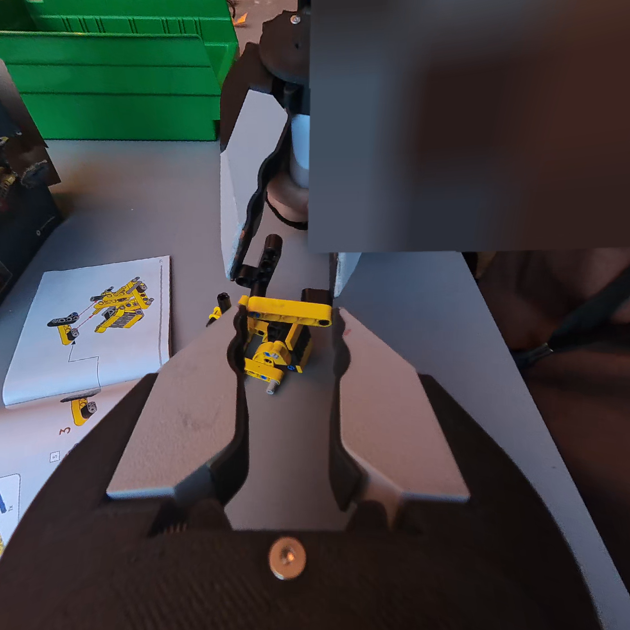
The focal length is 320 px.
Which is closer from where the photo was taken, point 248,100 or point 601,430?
point 248,100

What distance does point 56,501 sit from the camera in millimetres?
54

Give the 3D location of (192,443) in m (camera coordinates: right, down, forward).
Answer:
(-0.028, 0.030, 0.068)

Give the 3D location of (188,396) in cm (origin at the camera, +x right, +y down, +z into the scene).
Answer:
(-3.5, 2.2, 8.1)

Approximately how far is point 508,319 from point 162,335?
11.11 inches

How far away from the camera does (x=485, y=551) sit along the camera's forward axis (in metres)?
0.054

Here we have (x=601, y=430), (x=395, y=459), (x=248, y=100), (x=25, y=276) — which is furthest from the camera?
(x=25, y=276)

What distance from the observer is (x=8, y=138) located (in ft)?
0.741

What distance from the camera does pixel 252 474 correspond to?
167 millimetres

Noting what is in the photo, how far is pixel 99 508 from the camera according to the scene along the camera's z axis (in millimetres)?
54

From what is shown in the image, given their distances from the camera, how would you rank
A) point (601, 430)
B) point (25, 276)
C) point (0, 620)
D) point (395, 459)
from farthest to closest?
point (25, 276) > point (601, 430) > point (395, 459) > point (0, 620)

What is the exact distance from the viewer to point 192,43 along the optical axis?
0.327 metres

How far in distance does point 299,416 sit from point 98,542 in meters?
0.146

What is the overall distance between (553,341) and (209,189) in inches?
13.24

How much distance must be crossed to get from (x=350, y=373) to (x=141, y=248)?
0.847ft

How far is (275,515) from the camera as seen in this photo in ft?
0.510

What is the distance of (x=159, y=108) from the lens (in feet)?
1.216

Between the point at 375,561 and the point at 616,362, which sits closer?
the point at 375,561

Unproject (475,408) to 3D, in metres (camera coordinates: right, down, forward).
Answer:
(0.100, 0.061, 0.204)

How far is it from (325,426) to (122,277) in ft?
0.662

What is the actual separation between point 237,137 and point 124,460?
15.6 centimetres

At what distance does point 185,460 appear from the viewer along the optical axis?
6.4 centimetres

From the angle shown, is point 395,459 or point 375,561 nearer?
point 375,561
